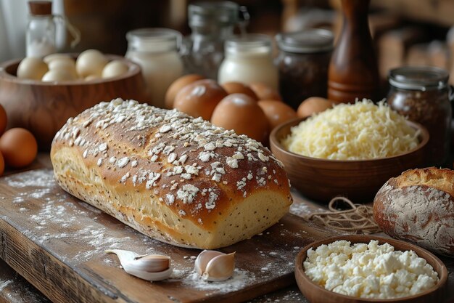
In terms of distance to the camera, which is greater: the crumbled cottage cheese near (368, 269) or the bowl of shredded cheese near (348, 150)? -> bowl of shredded cheese
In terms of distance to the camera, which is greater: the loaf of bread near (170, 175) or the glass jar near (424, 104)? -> glass jar
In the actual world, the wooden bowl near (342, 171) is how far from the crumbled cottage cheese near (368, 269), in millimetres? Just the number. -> 183
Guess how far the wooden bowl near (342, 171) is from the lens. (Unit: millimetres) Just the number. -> 944
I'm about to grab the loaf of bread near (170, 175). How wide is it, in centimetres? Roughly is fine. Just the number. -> 11
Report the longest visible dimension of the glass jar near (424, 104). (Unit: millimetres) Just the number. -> 104
